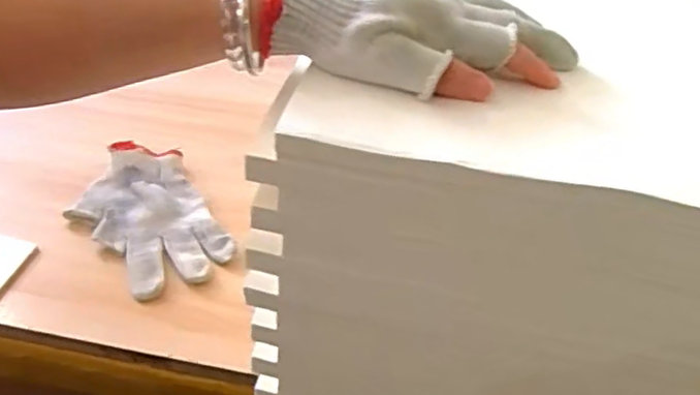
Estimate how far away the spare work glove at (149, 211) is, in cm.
61.1
